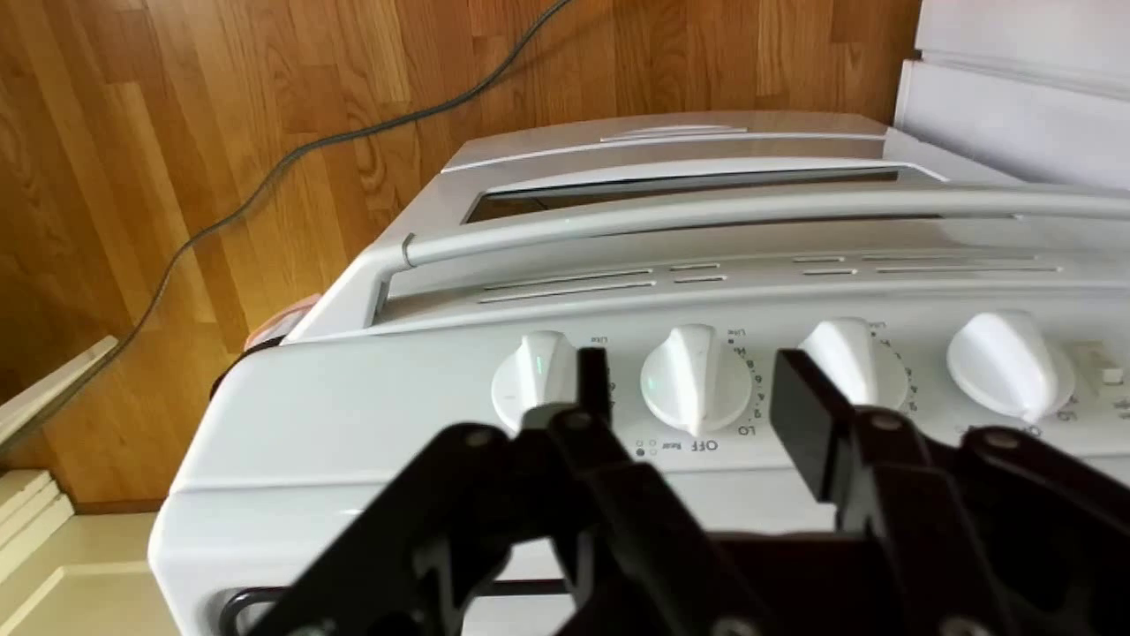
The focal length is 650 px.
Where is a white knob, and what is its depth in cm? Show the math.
Location: (696, 379)
Edges: (659, 346), (734, 421)
Apparent span = √((734 − 659)² + (421 − 346)²) = 106 px
True span ≈ 4.7 cm
Distance = focal length × true span ÷ apparent span = 650 × 4.7 ÷ 106 = 28.8 cm
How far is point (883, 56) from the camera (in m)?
1.065
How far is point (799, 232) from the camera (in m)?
0.464
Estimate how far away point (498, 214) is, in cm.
68.6
